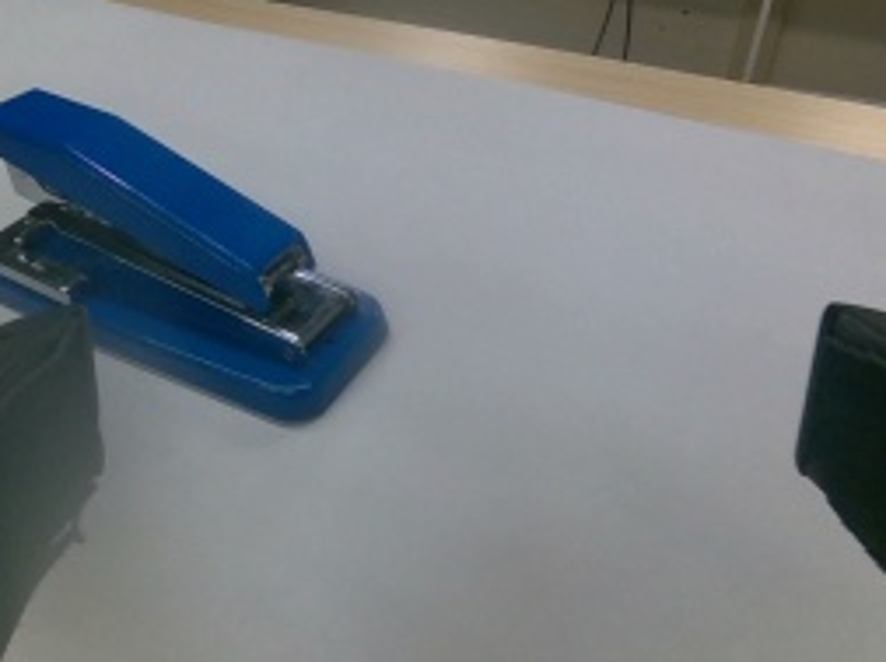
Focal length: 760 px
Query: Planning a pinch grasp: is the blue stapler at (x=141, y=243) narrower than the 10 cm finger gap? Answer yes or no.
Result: Yes.
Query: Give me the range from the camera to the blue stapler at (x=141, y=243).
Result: 22.5 cm.
